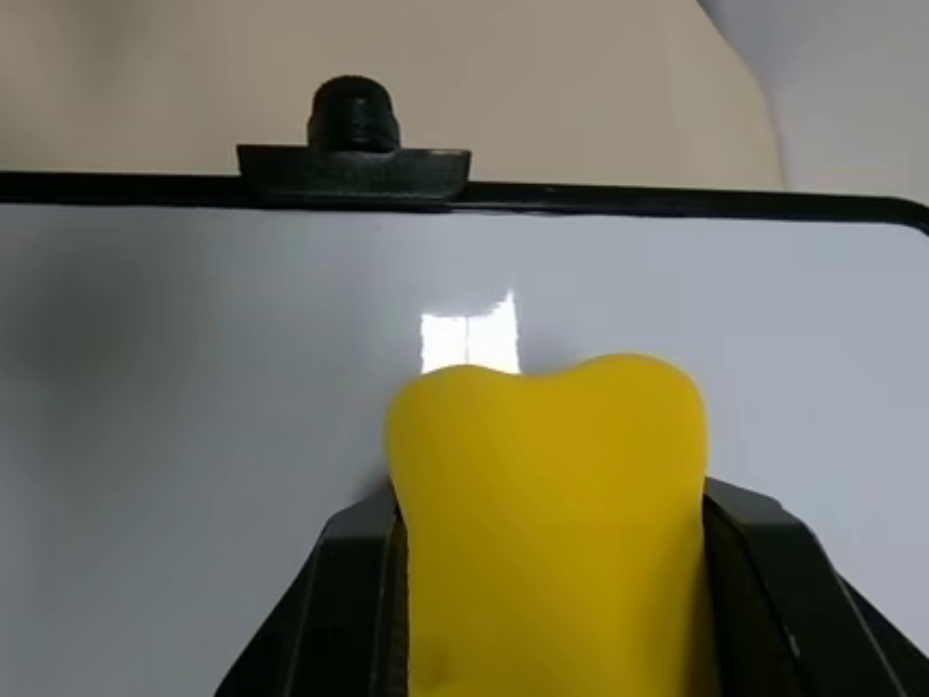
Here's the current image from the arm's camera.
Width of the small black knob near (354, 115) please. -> 0.4 in
